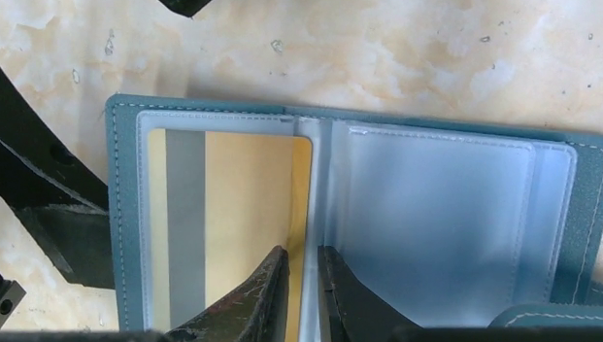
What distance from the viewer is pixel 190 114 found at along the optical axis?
0.14 metres

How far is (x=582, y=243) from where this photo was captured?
117mm

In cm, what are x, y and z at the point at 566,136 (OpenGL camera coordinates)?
(7.5, 1.0, -11.6)

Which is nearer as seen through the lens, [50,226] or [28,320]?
[50,226]

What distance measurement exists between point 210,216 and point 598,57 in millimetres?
128

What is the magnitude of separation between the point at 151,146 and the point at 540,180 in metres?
0.12

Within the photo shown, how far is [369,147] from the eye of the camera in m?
0.14

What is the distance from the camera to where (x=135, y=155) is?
146 millimetres

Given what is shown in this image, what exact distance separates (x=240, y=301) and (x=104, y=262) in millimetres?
105

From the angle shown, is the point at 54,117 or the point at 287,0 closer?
the point at 287,0

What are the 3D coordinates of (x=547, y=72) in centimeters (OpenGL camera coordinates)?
(7.0, 2.8, -11.7)

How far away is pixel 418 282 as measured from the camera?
0.14 meters

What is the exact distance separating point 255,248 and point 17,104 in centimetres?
9.7

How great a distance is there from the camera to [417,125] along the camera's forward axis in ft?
0.44

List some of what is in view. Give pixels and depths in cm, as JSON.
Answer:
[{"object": "teal card holder", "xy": [122, 204], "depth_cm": 15.0}, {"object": "tan-yellow card", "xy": [245, 193], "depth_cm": 14.5}]

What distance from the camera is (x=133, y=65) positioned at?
17.8cm

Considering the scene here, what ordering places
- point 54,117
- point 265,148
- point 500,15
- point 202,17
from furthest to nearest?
point 54,117 → point 202,17 → point 265,148 → point 500,15

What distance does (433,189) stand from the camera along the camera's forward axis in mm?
131
